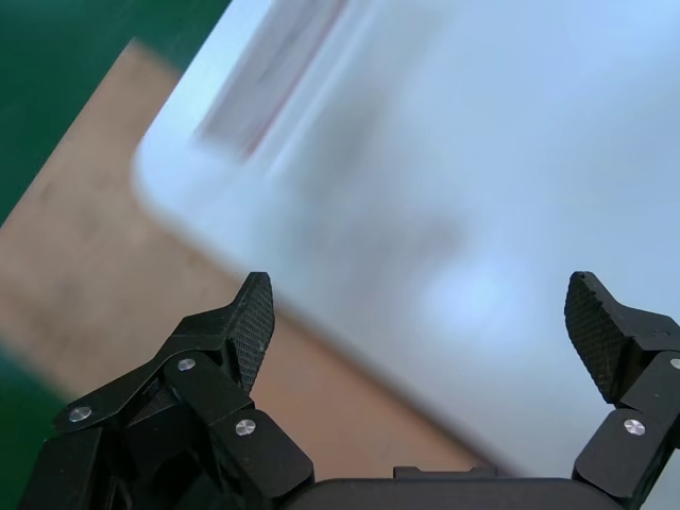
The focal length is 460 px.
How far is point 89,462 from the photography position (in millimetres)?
83

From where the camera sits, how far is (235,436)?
0.09m

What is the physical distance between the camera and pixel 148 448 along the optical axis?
0.10m

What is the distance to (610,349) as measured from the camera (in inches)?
4.72
